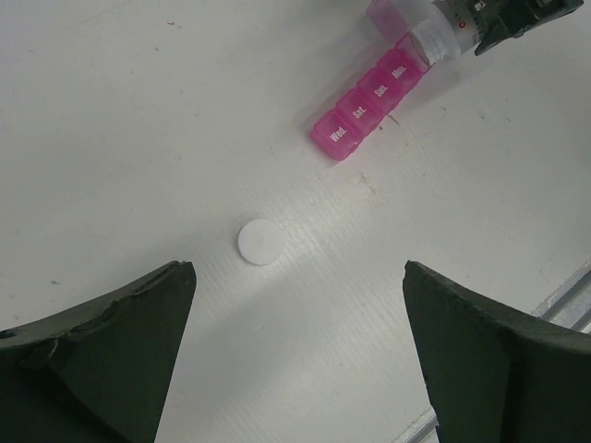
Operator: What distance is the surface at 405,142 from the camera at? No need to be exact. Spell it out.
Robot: fourteen inches
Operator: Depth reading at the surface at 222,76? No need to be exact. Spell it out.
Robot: twelve inches
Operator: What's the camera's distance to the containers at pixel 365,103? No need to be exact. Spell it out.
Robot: twelve inches
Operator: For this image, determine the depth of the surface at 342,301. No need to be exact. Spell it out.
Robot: twelve inches
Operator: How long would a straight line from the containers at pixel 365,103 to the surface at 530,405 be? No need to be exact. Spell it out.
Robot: eleven inches
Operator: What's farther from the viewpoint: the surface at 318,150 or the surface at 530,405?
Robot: the surface at 318,150
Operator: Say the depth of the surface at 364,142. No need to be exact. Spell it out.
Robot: thirteen inches
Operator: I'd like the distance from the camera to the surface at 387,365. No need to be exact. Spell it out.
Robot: twelve inches
